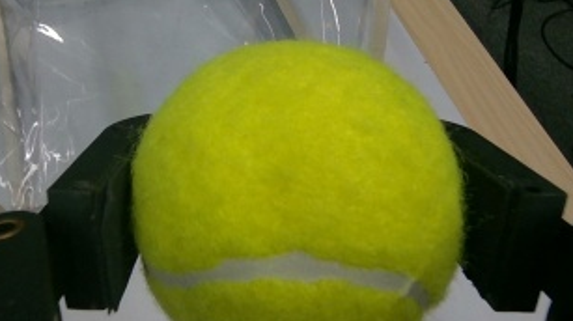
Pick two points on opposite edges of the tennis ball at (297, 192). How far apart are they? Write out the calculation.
True size ≈ 5.9 cm
Endpoints: (133, 192), (460, 192)
Size in the image = 460 − 133 = 327 px
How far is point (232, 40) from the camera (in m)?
0.357
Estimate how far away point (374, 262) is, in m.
0.060
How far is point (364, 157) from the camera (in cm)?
6.3
